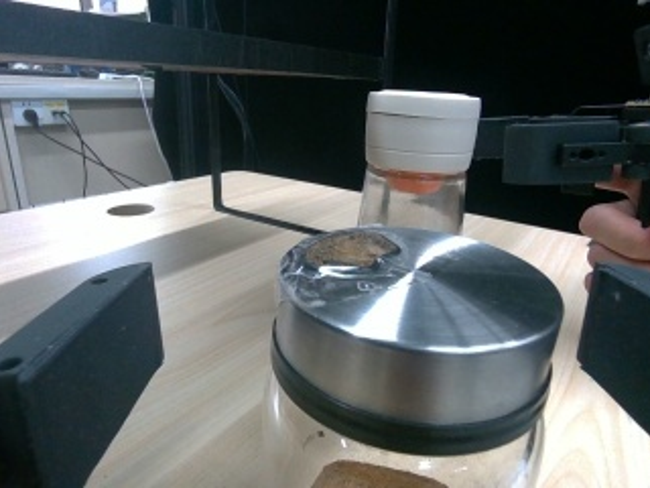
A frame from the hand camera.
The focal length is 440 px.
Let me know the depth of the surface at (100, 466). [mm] ~176 mm
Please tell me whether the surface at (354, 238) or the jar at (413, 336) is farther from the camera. The surface at (354, 238)
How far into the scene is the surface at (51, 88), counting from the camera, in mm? ~1488 mm
